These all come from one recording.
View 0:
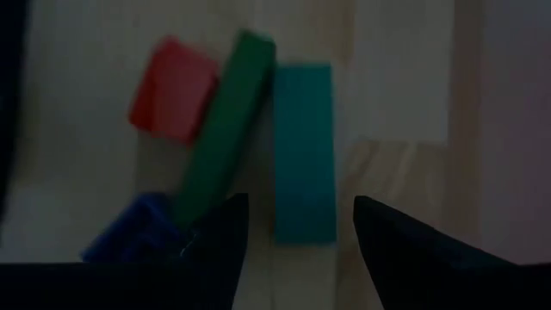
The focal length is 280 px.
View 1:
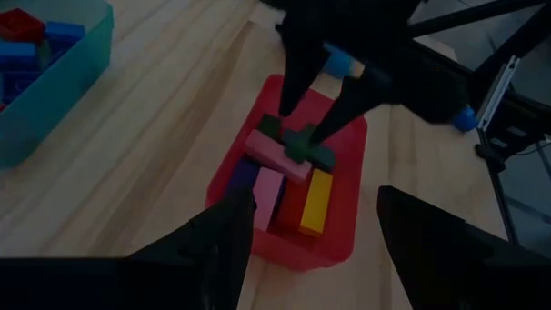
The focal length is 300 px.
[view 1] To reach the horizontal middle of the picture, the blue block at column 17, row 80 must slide right.
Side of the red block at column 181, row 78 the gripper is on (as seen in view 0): right
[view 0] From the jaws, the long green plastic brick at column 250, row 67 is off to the left as seen in the photo.
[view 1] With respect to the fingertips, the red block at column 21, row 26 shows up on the left side of the frame.
